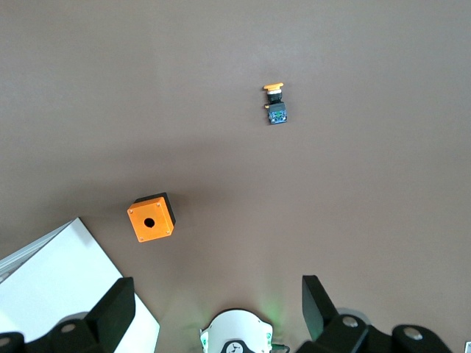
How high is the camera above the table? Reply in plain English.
It's 602 mm up.
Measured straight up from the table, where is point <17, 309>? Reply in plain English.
Its height is 258 mm.
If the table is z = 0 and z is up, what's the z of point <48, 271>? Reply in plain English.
It's 170 mm up.
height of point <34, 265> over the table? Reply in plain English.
Its height is 188 mm.
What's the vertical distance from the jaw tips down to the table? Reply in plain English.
The drop is 462 mm.
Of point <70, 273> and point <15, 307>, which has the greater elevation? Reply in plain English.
Point <15, 307> is higher.
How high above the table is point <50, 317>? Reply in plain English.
It's 227 mm up.
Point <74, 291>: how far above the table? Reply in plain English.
Its height is 155 mm.
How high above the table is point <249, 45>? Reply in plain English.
It's 0 mm up.
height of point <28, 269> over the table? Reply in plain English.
Its height is 200 mm.
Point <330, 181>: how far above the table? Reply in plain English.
It's 0 mm up.
